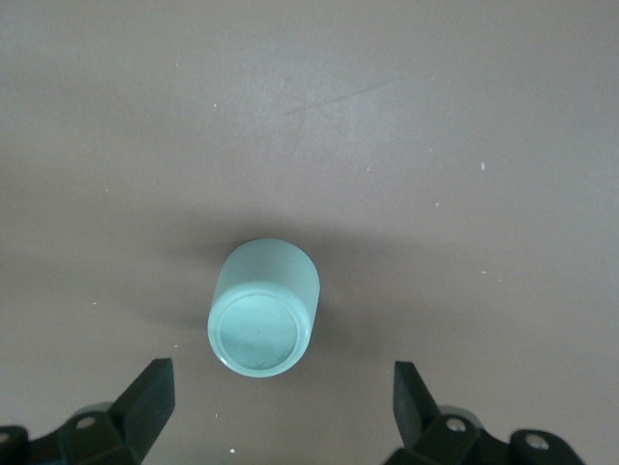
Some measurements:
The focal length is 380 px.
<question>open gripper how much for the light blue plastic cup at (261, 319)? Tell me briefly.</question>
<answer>It measures about 5.7 centimetres.</answer>
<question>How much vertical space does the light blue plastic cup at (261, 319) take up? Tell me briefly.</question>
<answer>Its top is 8.4 centimetres up.</answer>
